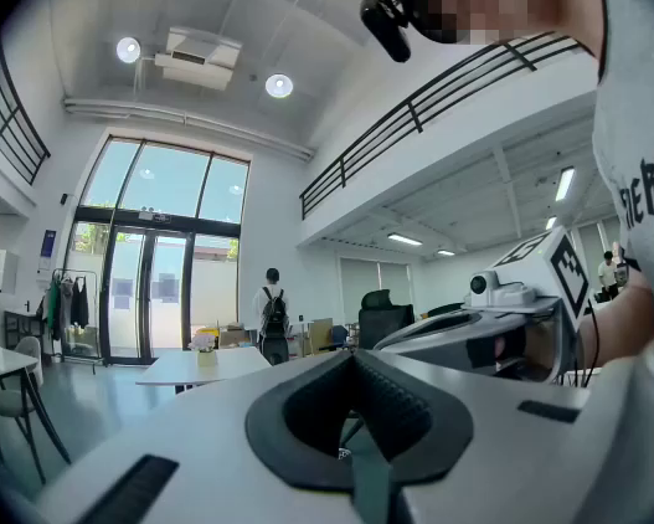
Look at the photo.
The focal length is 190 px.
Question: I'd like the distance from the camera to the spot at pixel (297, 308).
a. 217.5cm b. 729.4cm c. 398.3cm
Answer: c.

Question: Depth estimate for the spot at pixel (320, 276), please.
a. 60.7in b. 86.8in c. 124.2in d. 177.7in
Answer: d.

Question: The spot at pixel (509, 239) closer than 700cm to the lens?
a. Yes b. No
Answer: a.

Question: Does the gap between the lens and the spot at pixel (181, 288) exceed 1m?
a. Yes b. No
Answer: a.

